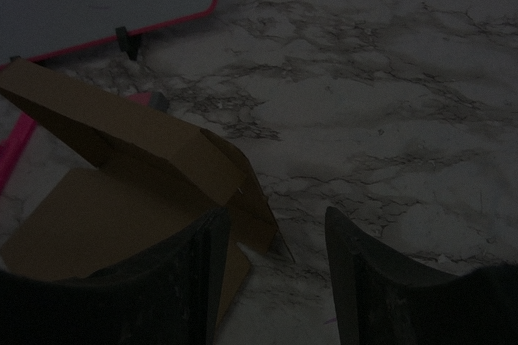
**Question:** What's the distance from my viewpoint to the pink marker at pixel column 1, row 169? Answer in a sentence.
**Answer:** The depth is 35.8 centimeters.

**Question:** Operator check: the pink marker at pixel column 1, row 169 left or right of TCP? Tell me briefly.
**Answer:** left

